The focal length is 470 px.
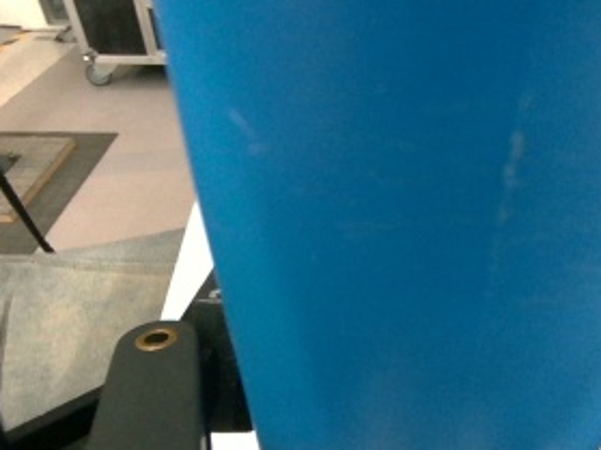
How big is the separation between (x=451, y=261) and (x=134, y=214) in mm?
1445

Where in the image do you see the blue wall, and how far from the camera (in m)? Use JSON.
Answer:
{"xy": [449, 220], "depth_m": 0.040}

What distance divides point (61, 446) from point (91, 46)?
233.2 cm

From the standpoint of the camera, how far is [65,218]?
1.40 m

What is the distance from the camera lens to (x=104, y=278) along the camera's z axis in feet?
1.23

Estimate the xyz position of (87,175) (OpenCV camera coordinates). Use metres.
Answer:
(-0.678, -0.159, 1.568)

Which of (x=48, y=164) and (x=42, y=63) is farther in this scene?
(x=42, y=63)

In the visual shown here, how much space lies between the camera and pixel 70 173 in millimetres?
1579

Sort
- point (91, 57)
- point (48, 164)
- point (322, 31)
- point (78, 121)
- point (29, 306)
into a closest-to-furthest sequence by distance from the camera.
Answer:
1. point (322, 31)
2. point (29, 306)
3. point (48, 164)
4. point (78, 121)
5. point (91, 57)

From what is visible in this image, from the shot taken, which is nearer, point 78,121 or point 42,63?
point 78,121

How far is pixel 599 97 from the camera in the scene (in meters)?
0.03

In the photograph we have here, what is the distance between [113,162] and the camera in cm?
162.2

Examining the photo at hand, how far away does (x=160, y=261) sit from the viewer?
396 mm

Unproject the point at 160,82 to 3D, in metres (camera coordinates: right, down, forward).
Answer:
(-0.606, -0.622, 2.116)

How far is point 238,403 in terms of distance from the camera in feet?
0.26

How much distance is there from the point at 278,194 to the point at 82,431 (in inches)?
2.16

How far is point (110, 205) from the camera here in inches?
56.54

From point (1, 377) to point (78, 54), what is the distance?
2425mm
